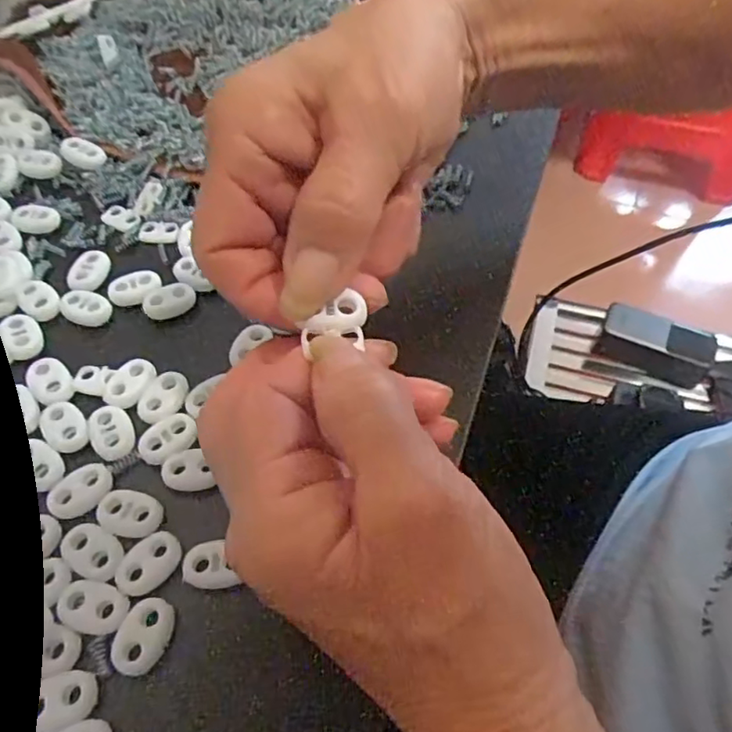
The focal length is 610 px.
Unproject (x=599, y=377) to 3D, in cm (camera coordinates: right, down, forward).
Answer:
(29.3, 1.4, 76.4)

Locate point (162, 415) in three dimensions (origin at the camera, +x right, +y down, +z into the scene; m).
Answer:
(-0.078, 0.019, 0.234)

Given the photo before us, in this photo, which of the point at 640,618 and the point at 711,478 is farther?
the point at 711,478

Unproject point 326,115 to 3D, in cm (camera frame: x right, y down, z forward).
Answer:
(-1.1, -7.2, 17.5)

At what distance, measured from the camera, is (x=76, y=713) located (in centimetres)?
17.7

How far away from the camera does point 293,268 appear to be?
17.4 cm

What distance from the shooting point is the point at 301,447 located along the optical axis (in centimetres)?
15.4

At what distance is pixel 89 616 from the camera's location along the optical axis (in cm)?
19.3

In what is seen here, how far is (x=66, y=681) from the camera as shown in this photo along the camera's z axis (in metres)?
0.183

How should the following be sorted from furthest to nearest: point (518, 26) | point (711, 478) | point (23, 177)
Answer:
point (23, 177) > point (711, 478) > point (518, 26)

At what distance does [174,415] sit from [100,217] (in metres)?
0.128

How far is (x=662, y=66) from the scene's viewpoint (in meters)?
0.242

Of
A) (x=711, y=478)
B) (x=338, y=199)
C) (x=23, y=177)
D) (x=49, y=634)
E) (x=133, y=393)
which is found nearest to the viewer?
(x=338, y=199)

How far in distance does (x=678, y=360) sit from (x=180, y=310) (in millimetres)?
647

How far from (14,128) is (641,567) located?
38.4 cm

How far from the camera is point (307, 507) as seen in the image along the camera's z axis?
144 millimetres

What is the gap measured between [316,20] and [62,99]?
158 mm

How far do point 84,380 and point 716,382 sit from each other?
0.705 metres

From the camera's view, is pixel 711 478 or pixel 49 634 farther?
pixel 711 478

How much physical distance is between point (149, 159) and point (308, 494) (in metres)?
0.240

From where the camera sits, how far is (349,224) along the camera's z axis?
6.71 inches

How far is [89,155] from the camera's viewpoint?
1.040 ft

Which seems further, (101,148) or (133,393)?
(101,148)
